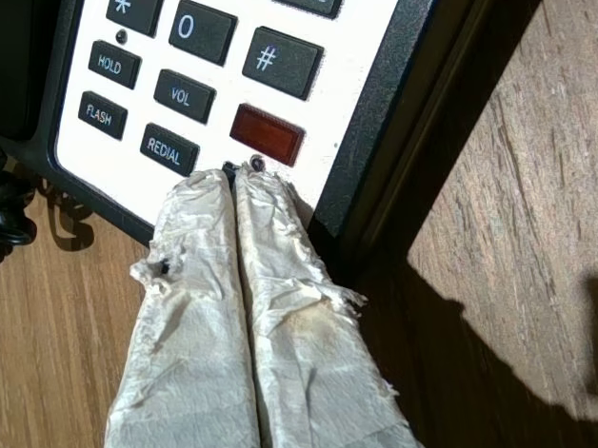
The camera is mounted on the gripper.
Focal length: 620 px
[INFO] the red key seen at (267, 133) observed depth: 11.9 centimeters.
[INFO] direct distance the red key seen at (267, 133)–the white keypad panel seen at (224, 5): 2.7 centimeters.
[INFO] nearer the camera, the point at (392, 256) or the point at (414, 70): The point at (414, 70).
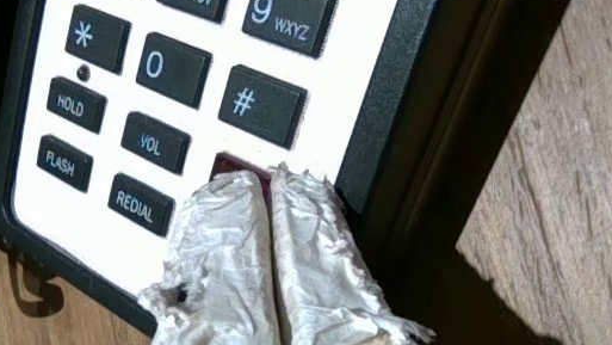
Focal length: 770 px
[INFO] the point at (7, 331) observed depth: 20.7 centimeters.
[INFO] direct distance the point at (112, 215)–the point at (260, 29): 4.8 centimeters.
[INFO] nearer the camera, the point at (459, 14) or the point at (511, 344): The point at (459, 14).
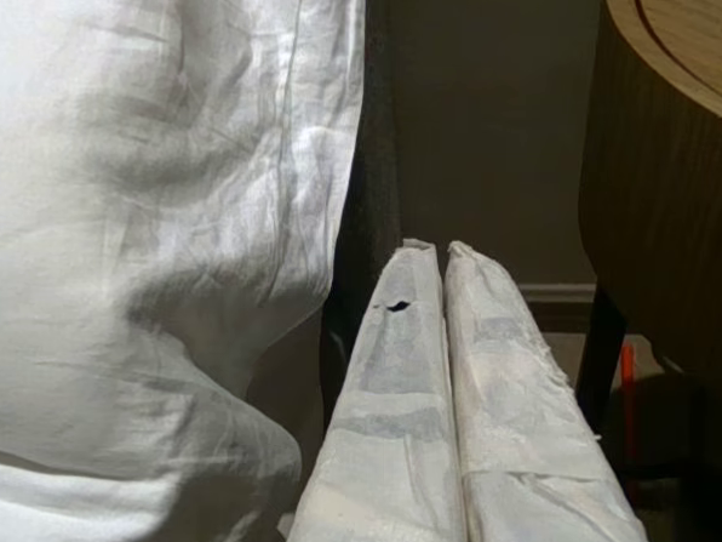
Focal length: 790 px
[INFO] the point at (92, 537) observed depth: 25.0 centimeters.
[INFO] direct distance the point at (189, 117)–the point at (265, 485): 15.5 centimeters.
[INFO] nearer the camera, the point at (189, 117) or the point at (669, 140): The point at (189, 117).
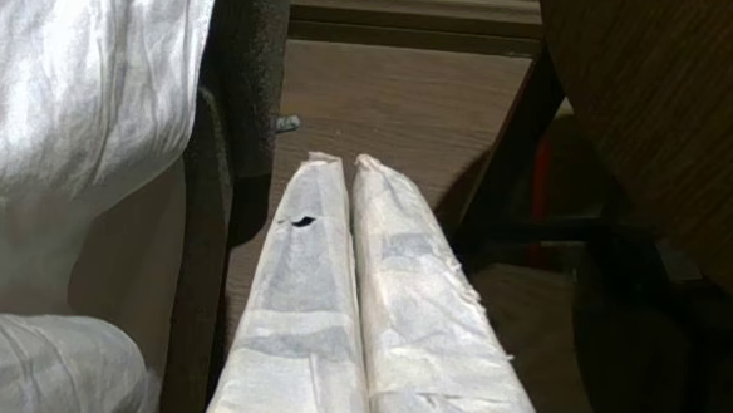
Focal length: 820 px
[INFO] the point at (143, 311) observed depth: 40.3 centimeters.
[INFO] direct distance the point at (427, 16)–the point at (11, 328): 87.0 centimeters.
[INFO] nearer the camera, the point at (252, 131) or the point at (11, 328): The point at (11, 328).
